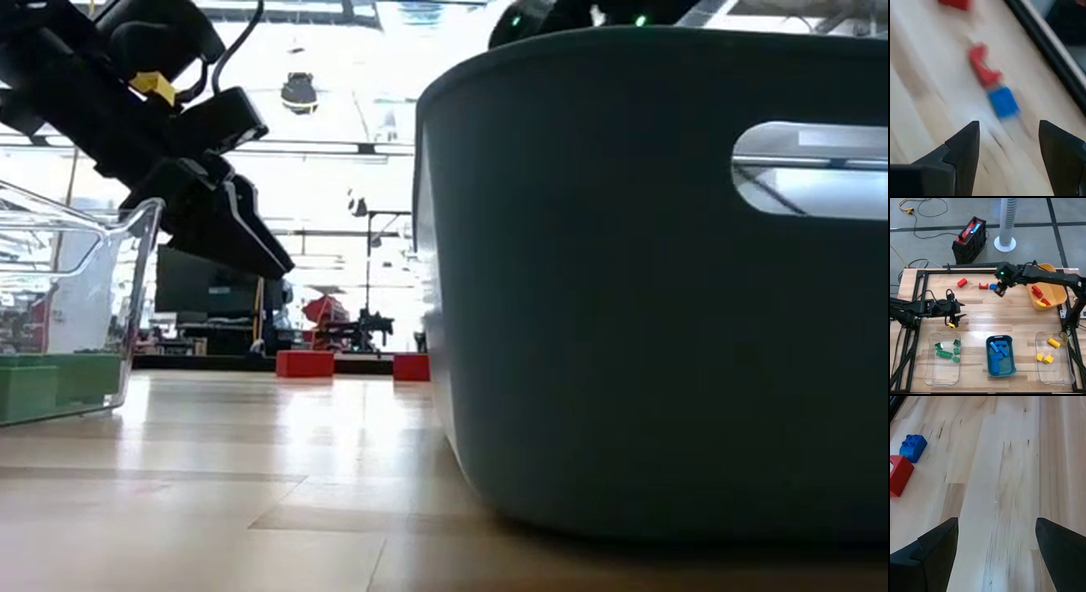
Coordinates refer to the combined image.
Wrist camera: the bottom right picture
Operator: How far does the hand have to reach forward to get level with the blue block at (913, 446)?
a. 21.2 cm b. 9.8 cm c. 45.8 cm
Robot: a. 21.2 cm
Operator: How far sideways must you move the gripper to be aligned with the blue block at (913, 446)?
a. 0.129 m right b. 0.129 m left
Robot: b. 0.129 m left
